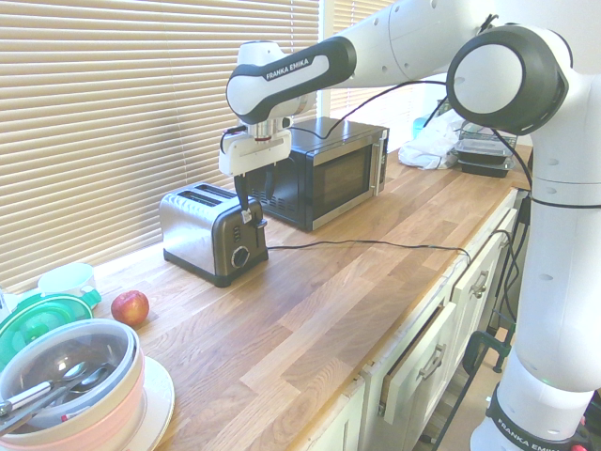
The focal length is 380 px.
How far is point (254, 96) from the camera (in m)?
0.627
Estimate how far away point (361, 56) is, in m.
0.531
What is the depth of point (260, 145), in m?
0.830
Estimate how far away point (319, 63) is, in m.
0.549
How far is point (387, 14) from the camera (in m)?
0.510
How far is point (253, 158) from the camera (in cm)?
82.2
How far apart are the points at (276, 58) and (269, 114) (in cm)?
12.6
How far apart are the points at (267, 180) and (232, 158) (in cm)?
16.1
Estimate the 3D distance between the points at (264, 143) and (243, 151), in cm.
6.3
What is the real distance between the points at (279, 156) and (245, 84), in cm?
27.5
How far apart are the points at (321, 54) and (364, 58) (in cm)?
6.2
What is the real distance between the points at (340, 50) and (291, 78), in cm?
8.9
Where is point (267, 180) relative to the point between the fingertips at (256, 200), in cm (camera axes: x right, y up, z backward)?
2.4, 4.9, -1.1
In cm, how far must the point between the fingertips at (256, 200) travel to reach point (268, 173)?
7.1
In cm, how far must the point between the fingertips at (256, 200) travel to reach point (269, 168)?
8.2
